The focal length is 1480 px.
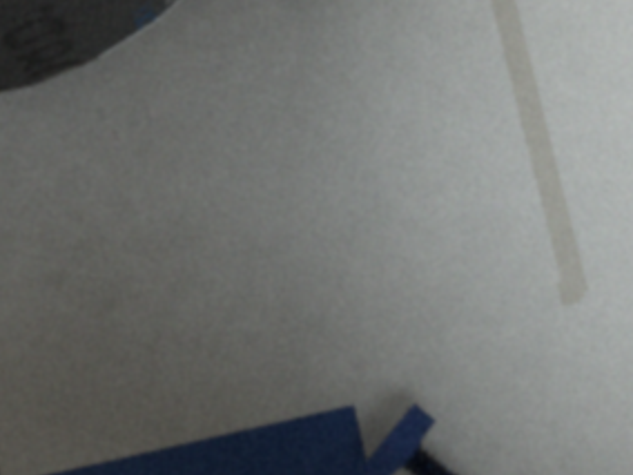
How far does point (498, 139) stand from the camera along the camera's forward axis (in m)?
0.128

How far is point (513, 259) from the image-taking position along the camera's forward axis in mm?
127

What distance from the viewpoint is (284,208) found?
0.418 feet

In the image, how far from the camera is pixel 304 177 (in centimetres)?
12.8

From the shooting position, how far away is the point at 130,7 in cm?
11.9

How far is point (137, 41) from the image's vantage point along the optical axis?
0.130 m

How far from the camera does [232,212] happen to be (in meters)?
0.128

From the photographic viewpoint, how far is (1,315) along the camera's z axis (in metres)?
0.126

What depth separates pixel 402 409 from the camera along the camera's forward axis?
0.125 meters
